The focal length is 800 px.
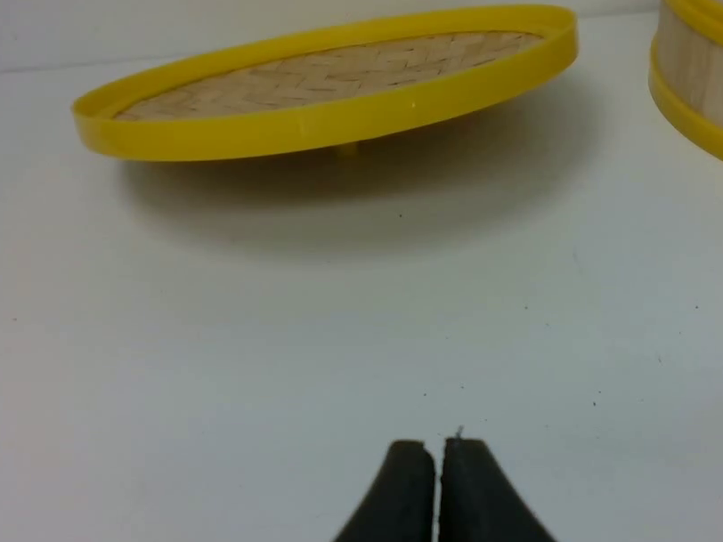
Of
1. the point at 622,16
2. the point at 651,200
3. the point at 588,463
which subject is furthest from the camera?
the point at 622,16

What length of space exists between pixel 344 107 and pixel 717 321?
6.86 inches

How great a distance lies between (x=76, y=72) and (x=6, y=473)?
0.339m

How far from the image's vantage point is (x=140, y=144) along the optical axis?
1.149ft

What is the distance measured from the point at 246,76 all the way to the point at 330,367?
0.258 metres

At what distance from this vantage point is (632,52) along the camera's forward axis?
0.516 m

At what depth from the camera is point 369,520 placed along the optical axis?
0.090m

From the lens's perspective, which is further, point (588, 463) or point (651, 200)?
point (651, 200)

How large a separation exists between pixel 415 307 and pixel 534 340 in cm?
5.3

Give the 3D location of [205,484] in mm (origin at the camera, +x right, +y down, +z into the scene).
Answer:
(-54, 74, 282)

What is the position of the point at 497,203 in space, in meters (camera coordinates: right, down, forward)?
(0.068, -0.034, 0.400)

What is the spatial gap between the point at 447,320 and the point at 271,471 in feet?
0.325

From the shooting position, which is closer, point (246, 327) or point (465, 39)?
point (246, 327)

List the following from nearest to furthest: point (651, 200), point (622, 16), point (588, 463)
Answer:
point (588, 463), point (651, 200), point (622, 16)

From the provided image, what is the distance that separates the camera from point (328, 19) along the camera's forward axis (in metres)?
0.564

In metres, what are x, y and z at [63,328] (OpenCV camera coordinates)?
(-0.126, 0.025, 0.352)

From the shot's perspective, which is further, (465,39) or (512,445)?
(465,39)

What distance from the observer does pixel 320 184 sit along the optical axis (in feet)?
1.394

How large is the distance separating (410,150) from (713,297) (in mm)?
183

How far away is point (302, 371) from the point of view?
320 millimetres

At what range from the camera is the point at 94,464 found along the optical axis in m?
0.293

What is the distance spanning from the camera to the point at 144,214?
1.363ft

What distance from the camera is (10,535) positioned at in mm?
272
